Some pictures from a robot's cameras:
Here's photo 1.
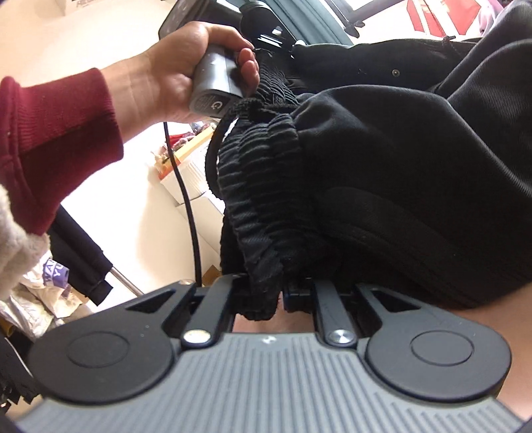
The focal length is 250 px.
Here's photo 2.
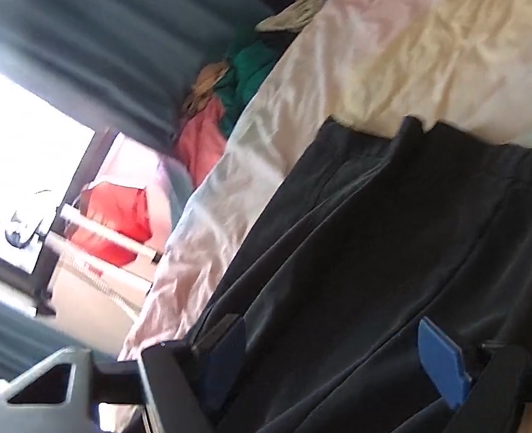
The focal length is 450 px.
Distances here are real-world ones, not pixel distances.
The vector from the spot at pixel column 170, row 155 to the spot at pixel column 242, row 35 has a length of 49.0 cm.
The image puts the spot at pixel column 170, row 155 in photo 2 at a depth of 158.8 cm.
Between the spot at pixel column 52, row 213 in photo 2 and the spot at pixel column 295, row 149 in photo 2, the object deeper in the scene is the spot at pixel column 52, row 213 in photo 2.
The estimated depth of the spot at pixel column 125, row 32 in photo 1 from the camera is 113.8 cm.
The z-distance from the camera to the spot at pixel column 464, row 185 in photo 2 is 30.9 cm.
